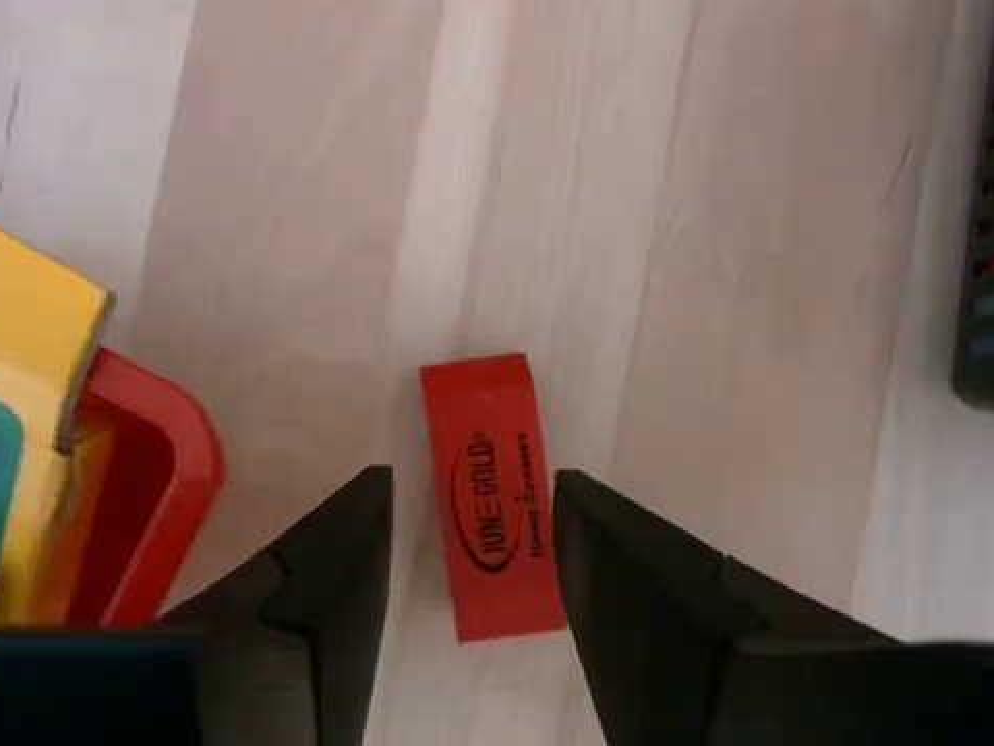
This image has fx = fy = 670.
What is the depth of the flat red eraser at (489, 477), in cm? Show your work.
Physical span ~ 4.9 cm
Edge pixels: (474, 360), (511, 635)
Apparent span = sqrt((511 - 474)**2 + (635 - 360)**2) = 277 px
Distance = focal length * physical span / apparent span = 670 * 4.9 / 277 = 11.9 cm
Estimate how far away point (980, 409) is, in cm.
12.4
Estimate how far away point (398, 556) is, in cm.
12.7
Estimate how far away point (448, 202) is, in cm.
12.9
